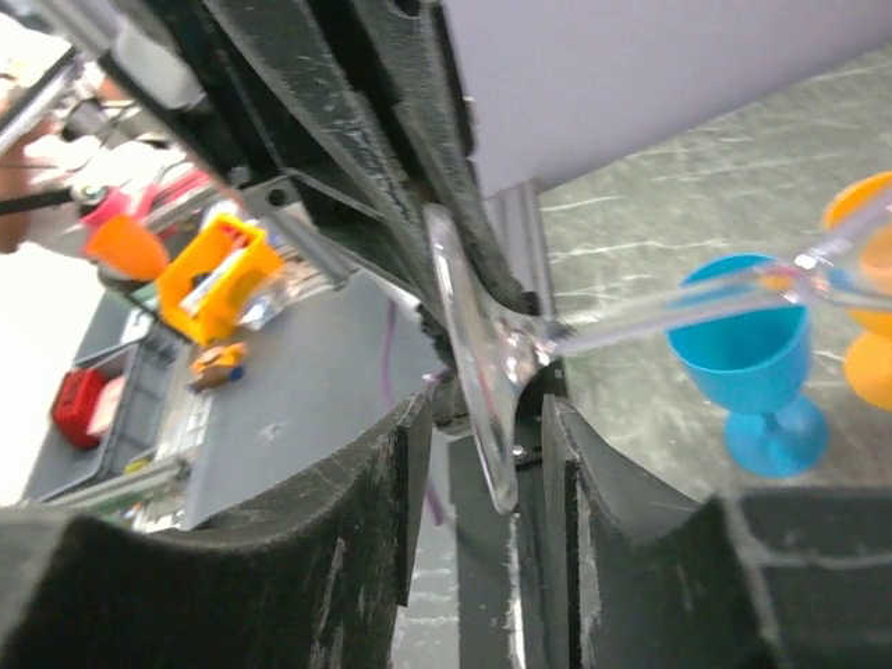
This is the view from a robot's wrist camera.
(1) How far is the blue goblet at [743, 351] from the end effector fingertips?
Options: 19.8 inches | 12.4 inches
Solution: 12.4 inches
